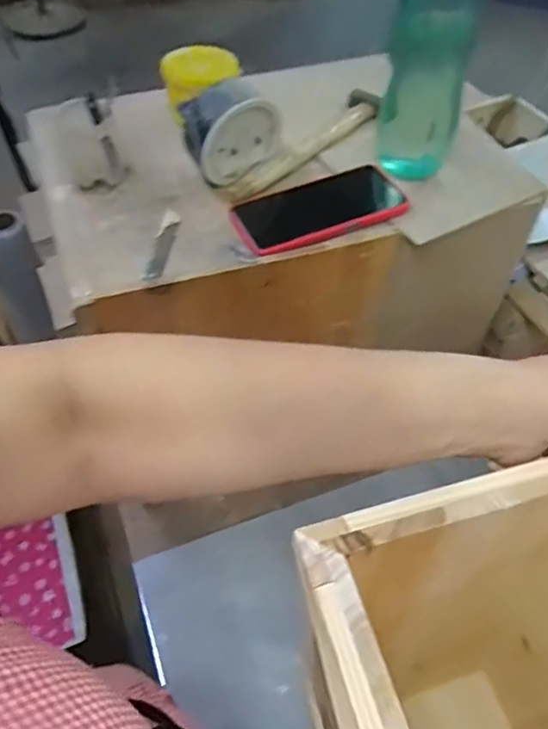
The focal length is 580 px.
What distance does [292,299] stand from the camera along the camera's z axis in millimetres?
563

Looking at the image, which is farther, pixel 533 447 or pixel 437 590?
pixel 437 590

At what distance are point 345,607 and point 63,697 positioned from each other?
4.49 inches

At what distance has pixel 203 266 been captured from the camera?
1.709 feet

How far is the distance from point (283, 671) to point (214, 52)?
2.221ft

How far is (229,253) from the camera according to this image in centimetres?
52.6

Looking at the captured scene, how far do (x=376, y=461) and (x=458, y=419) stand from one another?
0.151ft

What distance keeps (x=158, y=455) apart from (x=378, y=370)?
111 millimetres

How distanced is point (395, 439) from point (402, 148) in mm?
422

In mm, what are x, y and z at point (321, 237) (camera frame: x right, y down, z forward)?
(44, -116, 535)

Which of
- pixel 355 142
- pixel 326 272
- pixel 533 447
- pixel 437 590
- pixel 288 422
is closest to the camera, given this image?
pixel 288 422

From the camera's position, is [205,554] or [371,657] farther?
[205,554]

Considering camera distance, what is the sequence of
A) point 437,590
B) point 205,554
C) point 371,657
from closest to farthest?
point 371,657, point 437,590, point 205,554

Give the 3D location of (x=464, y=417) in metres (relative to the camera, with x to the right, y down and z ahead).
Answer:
(0.094, 0.026, 0.285)

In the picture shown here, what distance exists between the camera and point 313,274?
0.544 meters

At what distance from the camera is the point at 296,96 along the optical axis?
69.0cm

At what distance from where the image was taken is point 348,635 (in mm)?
241

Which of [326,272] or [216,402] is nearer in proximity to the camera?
[216,402]

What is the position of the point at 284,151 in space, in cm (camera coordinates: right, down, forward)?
(1.1, -22.1, 60.5)

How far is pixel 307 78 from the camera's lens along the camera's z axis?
704 mm

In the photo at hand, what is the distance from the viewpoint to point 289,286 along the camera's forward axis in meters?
0.547

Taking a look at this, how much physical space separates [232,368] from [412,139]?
0.424 m

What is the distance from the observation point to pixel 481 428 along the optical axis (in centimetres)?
28.8
